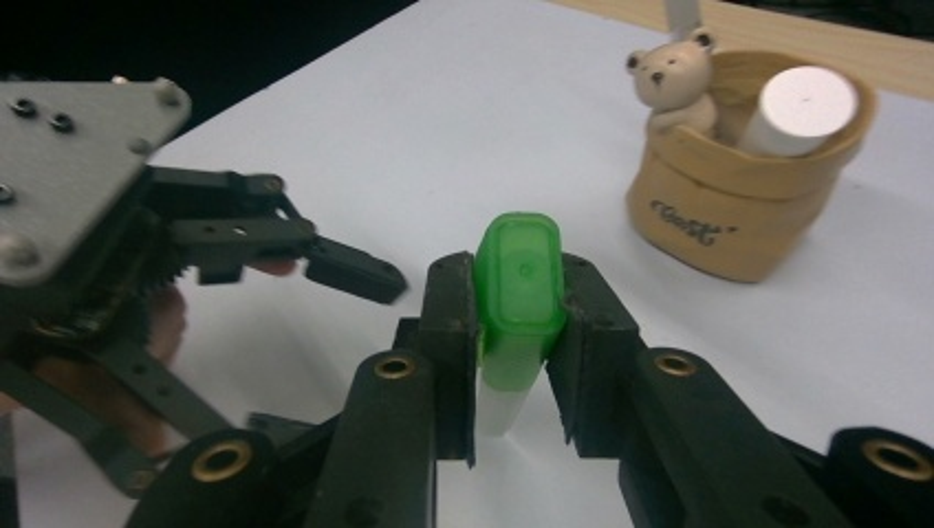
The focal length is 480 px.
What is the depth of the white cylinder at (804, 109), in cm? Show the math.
True span ≈ 2.9 cm
Edge pixels: (788, 154), (821, 67)
Span in the image = √((821 − 788)² + (154 − 67)²) = 93 px
Depth = focal length × true span ÷ span in the image = 480 × 2.9 ÷ 93 = 15.0 cm
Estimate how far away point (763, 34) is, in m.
0.383
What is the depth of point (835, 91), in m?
0.154
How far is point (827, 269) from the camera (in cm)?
22.1
